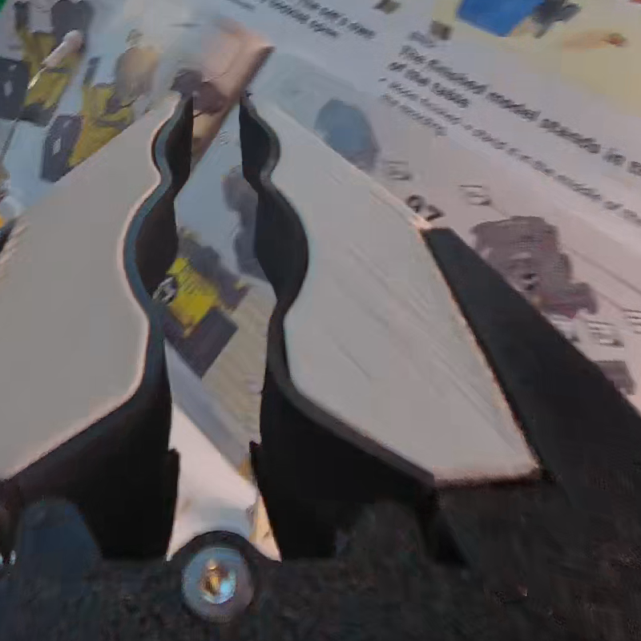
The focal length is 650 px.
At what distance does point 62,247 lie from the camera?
87 mm

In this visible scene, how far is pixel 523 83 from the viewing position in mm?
221

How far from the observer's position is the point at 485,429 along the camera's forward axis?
0.076 m

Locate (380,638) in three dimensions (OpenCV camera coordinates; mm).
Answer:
(4, 22, 57)

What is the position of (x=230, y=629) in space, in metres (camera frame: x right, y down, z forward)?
(-0.008, 0.023, 0.058)

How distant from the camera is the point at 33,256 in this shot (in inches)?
3.35

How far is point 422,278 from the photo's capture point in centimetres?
9.1

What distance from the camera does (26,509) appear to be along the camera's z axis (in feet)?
0.212

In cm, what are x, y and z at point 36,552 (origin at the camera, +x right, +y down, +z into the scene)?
(-2.5, 1.9, 6.0)

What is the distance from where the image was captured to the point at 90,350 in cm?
7.6

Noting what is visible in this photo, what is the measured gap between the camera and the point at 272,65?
0.820 feet

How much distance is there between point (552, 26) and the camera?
0.218 meters
